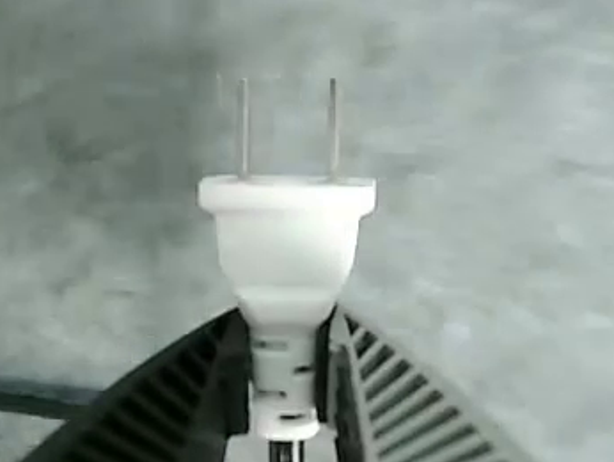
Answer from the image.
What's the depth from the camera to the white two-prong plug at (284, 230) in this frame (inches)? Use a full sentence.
Along the camera's viewing axis, the white two-prong plug at (284, 230) is 4.5 in out.
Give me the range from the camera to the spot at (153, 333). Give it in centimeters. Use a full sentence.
The spot at (153, 333) has a depth from the camera of 15.7 cm.
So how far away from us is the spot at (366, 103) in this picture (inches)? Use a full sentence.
The spot at (366, 103) appears at a camera distance of 5.6 in.
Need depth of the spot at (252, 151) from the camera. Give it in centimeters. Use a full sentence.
The camera is separated from the spot at (252, 151) by 14.7 cm.
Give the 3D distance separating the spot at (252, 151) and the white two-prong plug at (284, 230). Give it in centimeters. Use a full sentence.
In the real scene, the spot at (252, 151) and the white two-prong plug at (284, 230) are separated by 3.7 cm, point to point.
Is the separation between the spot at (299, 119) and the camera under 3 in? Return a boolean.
False
